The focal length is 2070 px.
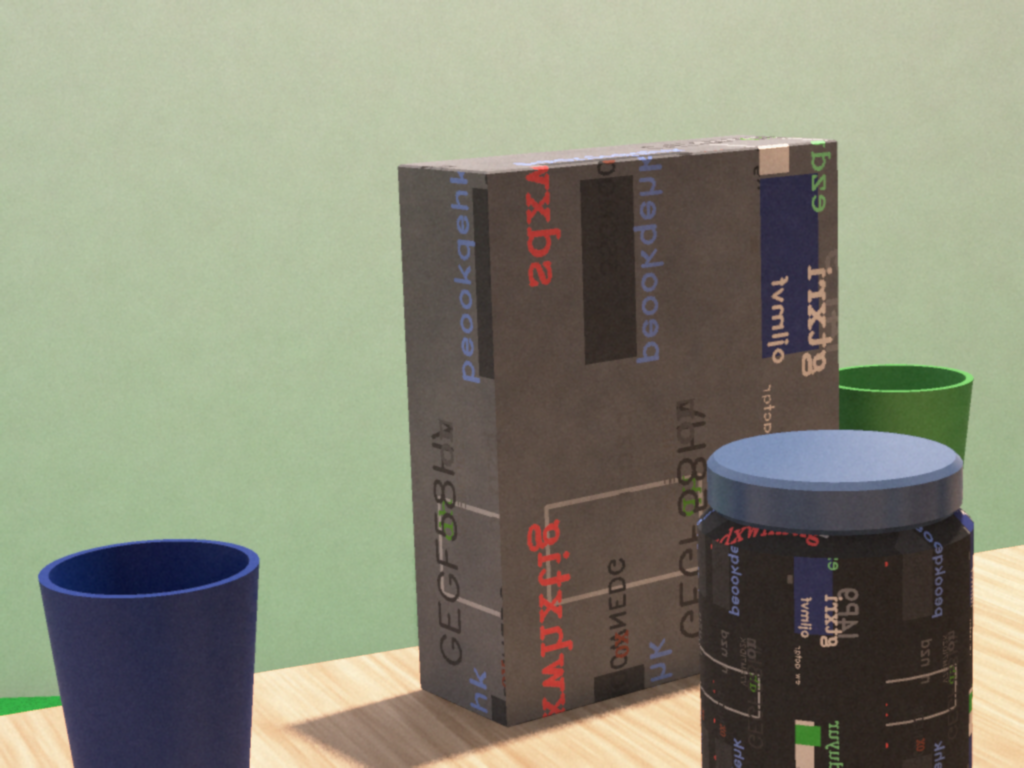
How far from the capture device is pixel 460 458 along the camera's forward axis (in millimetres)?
756

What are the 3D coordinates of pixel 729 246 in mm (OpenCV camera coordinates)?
(83, -52, 788)

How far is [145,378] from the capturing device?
3424 mm

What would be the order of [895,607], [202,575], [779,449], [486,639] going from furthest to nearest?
[486,639], [202,575], [779,449], [895,607]

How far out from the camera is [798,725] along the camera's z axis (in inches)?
22.64

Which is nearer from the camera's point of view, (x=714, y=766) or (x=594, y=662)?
(x=714, y=766)

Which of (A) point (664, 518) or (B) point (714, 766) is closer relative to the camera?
(B) point (714, 766)

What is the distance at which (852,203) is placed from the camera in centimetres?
336.5

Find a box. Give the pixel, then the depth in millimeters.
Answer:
[598, 395], 760 millimeters

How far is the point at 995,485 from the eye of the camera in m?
3.450

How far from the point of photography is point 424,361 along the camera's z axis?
767 mm

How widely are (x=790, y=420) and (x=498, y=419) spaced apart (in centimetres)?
14.2

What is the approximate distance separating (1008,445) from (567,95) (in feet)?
3.057

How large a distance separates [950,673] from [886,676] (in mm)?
23

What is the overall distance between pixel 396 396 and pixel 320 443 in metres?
0.150

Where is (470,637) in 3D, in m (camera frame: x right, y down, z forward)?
(-0.015, 0.094, 0.767)

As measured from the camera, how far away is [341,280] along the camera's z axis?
3393 millimetres

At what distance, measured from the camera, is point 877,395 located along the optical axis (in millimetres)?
860
